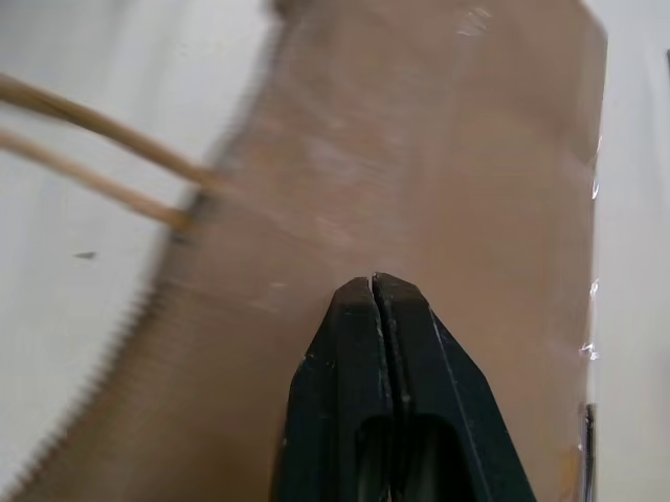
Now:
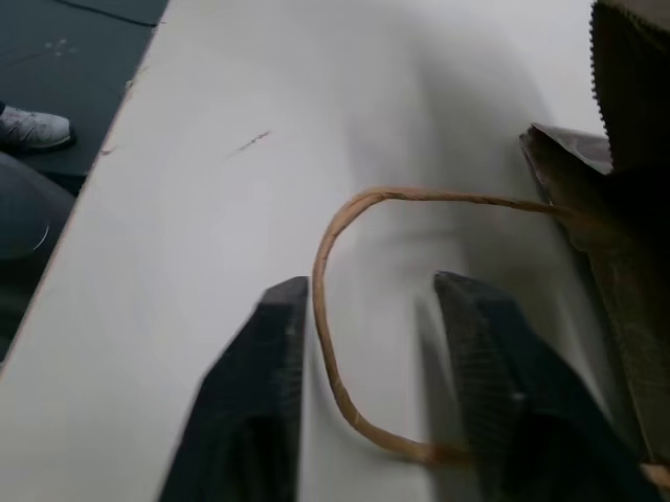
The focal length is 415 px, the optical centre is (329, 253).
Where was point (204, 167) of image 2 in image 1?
out of view
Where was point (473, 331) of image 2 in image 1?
on the gripper
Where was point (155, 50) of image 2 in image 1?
out of view
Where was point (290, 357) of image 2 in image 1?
on the gripper
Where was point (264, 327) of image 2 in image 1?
on the gripper
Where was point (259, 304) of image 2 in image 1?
on the gripper
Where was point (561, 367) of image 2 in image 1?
on the gripper
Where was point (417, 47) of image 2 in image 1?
out of view
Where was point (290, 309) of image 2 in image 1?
on the gripper
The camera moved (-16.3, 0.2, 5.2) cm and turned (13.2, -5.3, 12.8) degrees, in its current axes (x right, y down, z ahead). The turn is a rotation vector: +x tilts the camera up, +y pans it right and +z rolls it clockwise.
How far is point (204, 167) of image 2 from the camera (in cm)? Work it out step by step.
In image 1: out of view, so can't triangulate
Depth ≈ 12.6 cm
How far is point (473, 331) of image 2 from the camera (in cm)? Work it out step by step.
In image 1: it moves with the camera, so can't triangulate
Depth ≈ 7.6 cm
